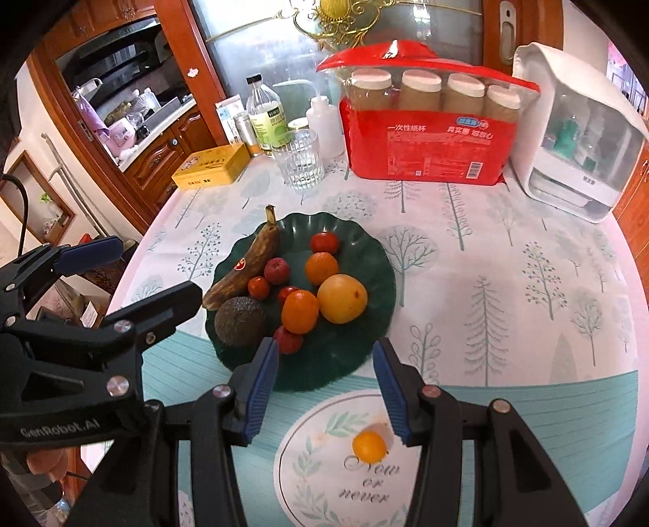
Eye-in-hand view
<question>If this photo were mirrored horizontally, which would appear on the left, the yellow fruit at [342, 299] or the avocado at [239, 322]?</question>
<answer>the yellow fruit</answer>
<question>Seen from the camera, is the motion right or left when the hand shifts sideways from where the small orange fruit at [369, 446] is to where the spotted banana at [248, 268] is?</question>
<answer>left</answer>
